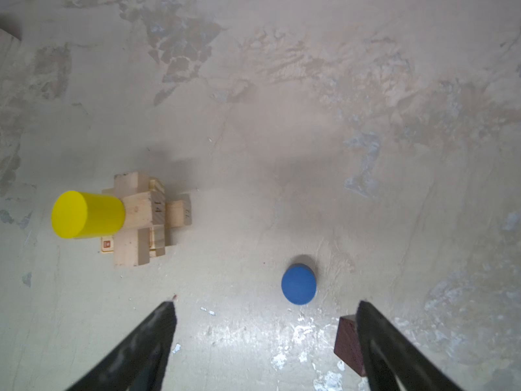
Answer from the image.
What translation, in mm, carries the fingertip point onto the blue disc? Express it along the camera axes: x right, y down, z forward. 29, 23, 95
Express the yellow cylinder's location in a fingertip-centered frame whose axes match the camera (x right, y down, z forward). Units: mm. -114, -37, 48
